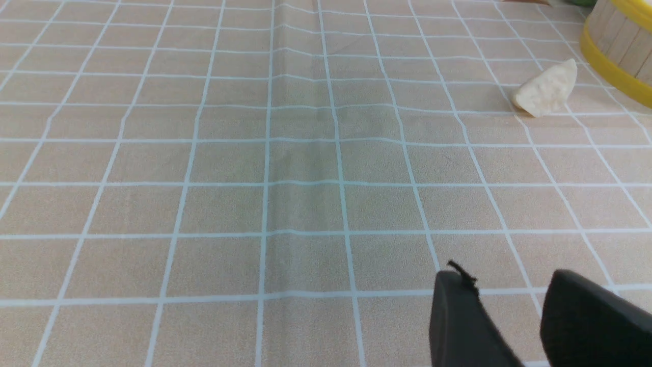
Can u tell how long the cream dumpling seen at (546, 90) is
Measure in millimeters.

It's 54 mm long.

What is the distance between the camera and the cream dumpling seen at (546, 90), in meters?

Estimated at 0.373 m.

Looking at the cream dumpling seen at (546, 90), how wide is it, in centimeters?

Approximately 3.2 cm.

